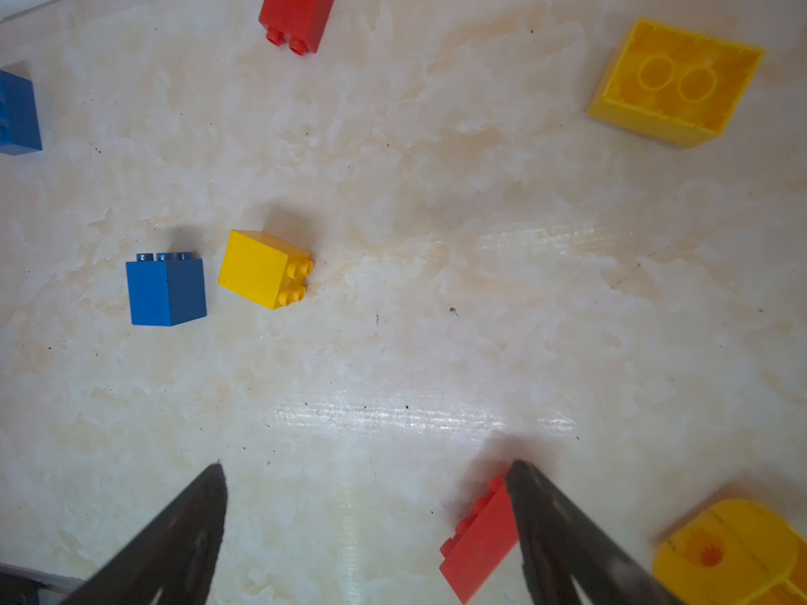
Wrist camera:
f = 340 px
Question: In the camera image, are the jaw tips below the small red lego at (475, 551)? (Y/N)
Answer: N

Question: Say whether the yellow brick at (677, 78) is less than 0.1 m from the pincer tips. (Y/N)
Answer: N

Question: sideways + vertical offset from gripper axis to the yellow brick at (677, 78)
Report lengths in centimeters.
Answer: 13.2 cm right; 9.7 cm up

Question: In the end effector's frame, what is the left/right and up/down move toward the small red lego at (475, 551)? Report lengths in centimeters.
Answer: 5.9 cm right; 10.9 cm down

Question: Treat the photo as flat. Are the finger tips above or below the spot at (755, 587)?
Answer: Above

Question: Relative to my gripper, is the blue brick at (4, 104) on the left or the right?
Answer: Left

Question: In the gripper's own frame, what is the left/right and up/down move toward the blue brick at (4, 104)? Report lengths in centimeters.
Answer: 25.7 cm left; 8.9 cm up

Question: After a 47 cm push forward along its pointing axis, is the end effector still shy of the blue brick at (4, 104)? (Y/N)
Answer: N

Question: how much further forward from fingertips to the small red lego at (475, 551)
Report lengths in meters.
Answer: About 0.039 m

